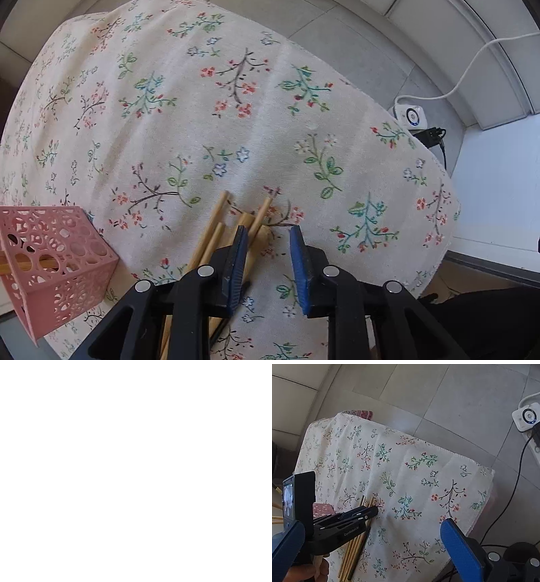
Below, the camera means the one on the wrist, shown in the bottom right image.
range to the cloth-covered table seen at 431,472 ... 25cm
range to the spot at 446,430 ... 53cm
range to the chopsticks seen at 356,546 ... 32cm
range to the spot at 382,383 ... 75cm
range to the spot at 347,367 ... 103cm
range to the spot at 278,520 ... 33cm
